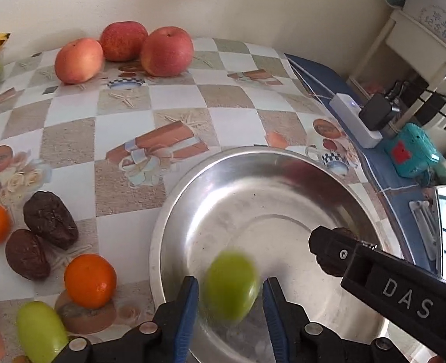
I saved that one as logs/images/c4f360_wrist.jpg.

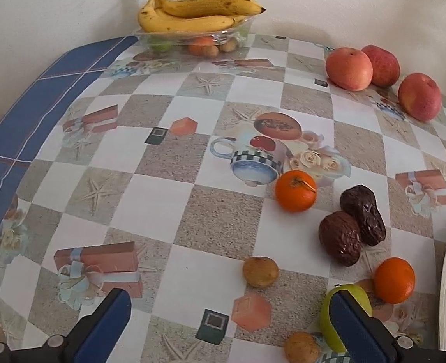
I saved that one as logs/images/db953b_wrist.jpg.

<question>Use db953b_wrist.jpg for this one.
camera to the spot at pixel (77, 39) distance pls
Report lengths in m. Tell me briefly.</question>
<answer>Somewhere near 0.483 metres.</answer>
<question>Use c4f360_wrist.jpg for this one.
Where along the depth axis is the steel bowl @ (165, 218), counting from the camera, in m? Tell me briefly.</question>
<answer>The camera is 0.168 metres from the steel bowl @ (165, 218).</answer>
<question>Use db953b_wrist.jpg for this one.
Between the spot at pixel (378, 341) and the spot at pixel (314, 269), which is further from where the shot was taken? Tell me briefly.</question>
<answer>The spot at pixel (314, 269) is more distant.</answer>
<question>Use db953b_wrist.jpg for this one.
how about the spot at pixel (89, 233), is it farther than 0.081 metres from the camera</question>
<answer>yes</answer>
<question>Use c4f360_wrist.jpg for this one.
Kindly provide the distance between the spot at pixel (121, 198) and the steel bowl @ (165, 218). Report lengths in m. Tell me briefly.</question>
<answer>Around 0.062 metres, point to point.</answer>
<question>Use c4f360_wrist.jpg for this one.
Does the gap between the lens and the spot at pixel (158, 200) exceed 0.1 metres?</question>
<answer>yes</answer>
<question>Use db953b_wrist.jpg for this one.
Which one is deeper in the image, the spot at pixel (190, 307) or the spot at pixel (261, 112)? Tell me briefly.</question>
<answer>Looks like the spot at pixel (261, 112).</answer>
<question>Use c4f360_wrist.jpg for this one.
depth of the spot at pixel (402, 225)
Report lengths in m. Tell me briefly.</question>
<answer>Around 0.288 metres.</answer>
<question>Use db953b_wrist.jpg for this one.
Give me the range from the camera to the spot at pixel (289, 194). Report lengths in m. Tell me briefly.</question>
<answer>Roughly 0.189 metres from the viewpoint.</answer>
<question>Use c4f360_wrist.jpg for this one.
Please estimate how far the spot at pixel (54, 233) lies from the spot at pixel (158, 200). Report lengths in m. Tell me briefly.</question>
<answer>About 0.098 metres.</answer>
